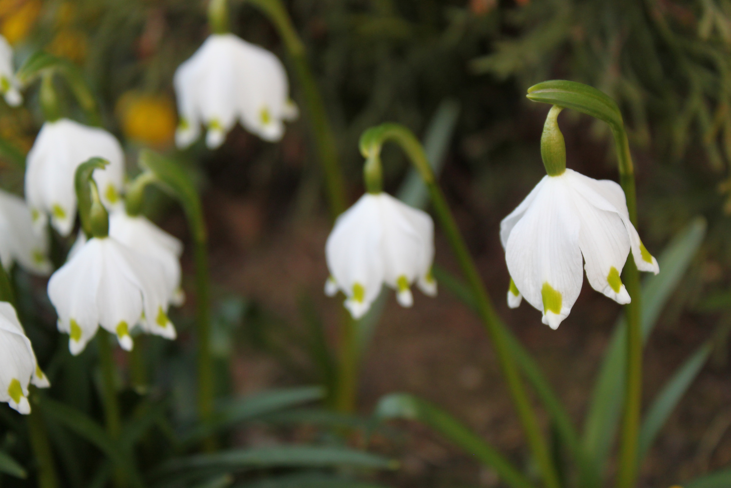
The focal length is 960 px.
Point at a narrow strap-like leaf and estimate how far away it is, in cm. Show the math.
Location: (671, 398)
Endpoints: (637, 461), (707, 342)
Size in the image = √((707 - 637)² + (461 - 342)²) = 138 px
Physical size ≈ 2.6 cm
Depth = focal length × physical size / size in the image = 960 × 2.6 / 138 = 18.1 cm
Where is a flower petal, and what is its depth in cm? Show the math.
Location: (548, 252)
Endpoints: (548, 324), (549, 178)
Size in the image = √((549 - 548)² + (324 - 178)²) = 146 px
Physical size ≈ 1.9 cm
Depth = focal length × physical size / size in the image = 960 × 1.9 / 146 = 12.5 cm
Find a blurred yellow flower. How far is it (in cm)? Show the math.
Location: (147, 118)
Endpoints: (119, 100), (174, 134)
Size in the image = √((174 - 119)² + (134 - 100)²) = 65 px
Physical size ≈ 2.0 cm
Depth = focal length × physical size / size in the image = 960 × 2.0 / 65 = 29.5 cm
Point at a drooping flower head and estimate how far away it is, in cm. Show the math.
Location: (568, 238)
Endpoints: (557, 326), (559, 109)
Size in the image = √((559 - 557)² + (326 - 109)²) = 217 px
Physical size ≈ 2.9 cm
Depth = focal length × physical size / size in the image = 960 × 2.9 / 217 = 12.8 cm
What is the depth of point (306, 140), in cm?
29.2
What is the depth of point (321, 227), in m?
0.31
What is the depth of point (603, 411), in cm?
18.3
